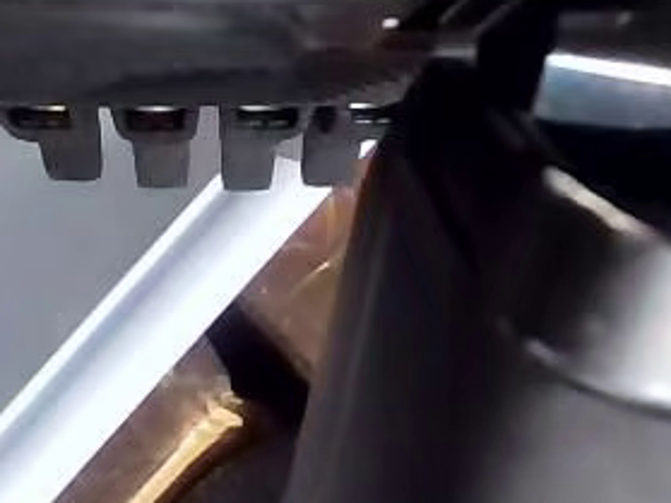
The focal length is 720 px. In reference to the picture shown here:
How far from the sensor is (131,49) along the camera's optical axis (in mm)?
62

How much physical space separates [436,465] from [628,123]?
0.025 m

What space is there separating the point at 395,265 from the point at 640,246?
0.058 feet

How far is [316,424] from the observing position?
0.231 ft

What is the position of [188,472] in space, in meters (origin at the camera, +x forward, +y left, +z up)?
(0.253, 0.052, -0.079)

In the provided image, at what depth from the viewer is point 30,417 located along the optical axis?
221 millimetres

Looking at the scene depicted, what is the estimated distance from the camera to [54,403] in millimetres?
219

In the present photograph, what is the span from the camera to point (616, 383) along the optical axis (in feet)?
0.141

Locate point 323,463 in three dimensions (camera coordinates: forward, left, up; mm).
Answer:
(67, 1, -19)

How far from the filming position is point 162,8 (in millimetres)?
52

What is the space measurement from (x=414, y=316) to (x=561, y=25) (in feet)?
0.069

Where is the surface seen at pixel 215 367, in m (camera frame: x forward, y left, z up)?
(0.268, 0.045, -0.044)

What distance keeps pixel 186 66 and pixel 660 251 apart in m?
0.045

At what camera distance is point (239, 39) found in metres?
0.060

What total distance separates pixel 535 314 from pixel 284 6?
2.7 cm

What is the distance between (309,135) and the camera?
12.4 centimetres

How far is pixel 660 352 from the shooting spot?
0.042 metres
